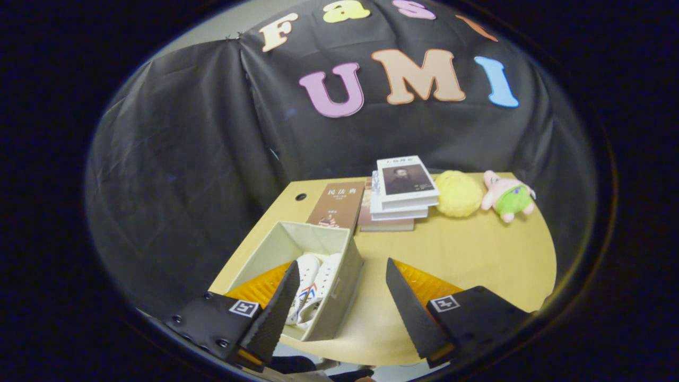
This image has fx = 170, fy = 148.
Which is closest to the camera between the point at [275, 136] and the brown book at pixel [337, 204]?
brown book at pixel [337, 204]
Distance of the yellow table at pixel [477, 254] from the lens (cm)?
33.6
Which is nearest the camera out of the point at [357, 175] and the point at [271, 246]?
point at [271, 246]
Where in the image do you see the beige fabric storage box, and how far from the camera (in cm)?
[345, 276], 29.6 cm
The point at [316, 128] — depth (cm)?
85.6
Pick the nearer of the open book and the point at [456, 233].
no open book visible
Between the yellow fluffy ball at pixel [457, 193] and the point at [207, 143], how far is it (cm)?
104.1
